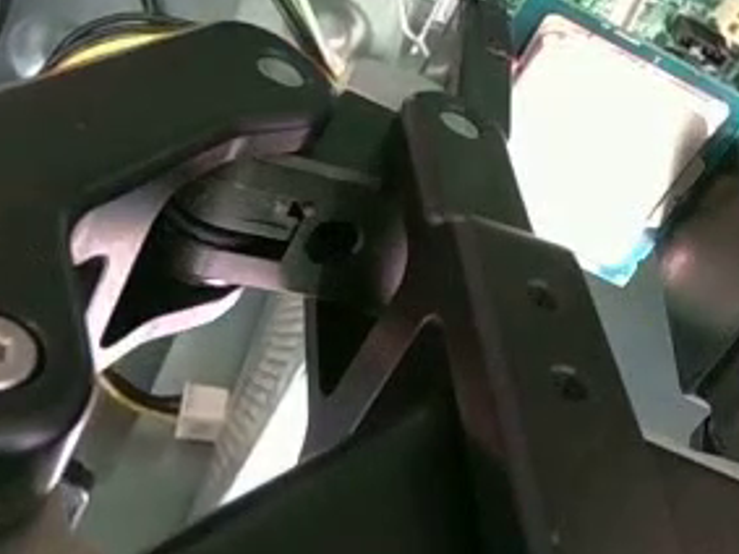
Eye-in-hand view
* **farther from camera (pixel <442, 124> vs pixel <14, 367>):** pixel <442, 124>
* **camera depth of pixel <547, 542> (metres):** 0.067
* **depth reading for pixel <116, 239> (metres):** 0.094
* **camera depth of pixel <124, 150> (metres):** 0.092
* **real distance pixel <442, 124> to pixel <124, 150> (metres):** 0.036
